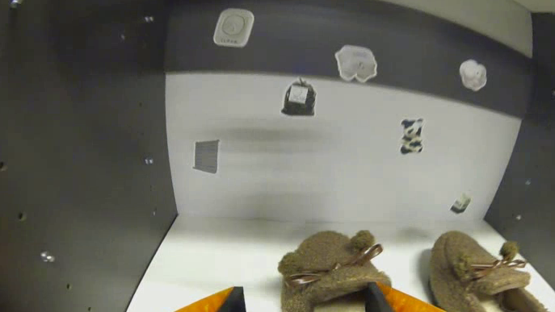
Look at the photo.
What's the extra depth of the spot at (240,151) beyond the spot at (280,52)? (in mm) Answer in JSON.
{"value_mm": 48}
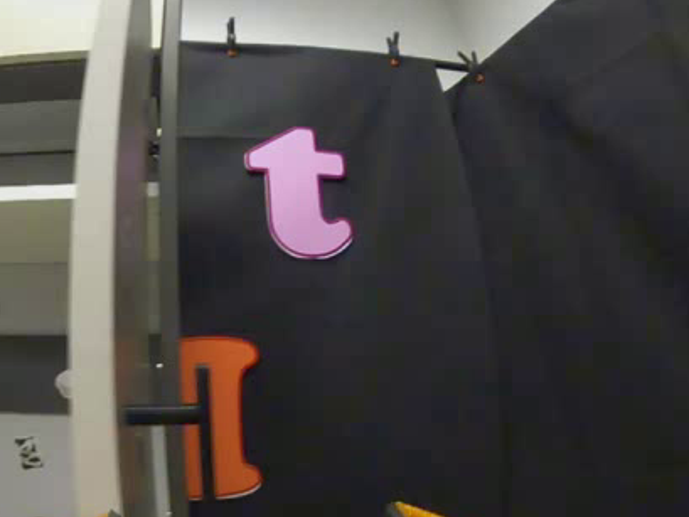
What's the extra depth of the spot at (221,10) beyond the spot at (53,415)? (in mm) Answer in JSON.
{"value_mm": 1057}
